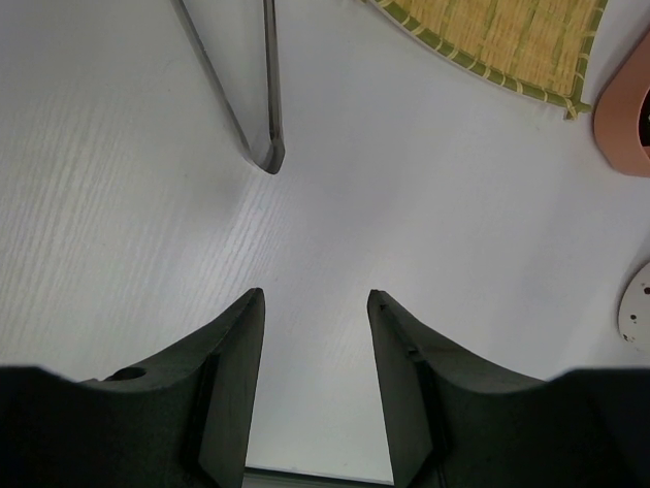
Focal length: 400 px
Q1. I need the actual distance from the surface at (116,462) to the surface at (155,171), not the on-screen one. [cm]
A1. Close to 22.2 cm.

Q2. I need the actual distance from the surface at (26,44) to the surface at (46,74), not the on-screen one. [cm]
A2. Close to 1.6 cm.

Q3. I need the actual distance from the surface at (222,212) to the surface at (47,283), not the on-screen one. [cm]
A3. Close to 11.1 cm.

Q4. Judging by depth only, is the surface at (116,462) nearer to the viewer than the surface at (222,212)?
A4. yes

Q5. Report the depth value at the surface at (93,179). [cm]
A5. Its depth is about 23.4 cm.

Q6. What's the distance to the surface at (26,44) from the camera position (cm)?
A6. It's roughly 20.8 cm from the lens.

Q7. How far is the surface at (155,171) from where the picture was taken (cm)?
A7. 24.4 cm.

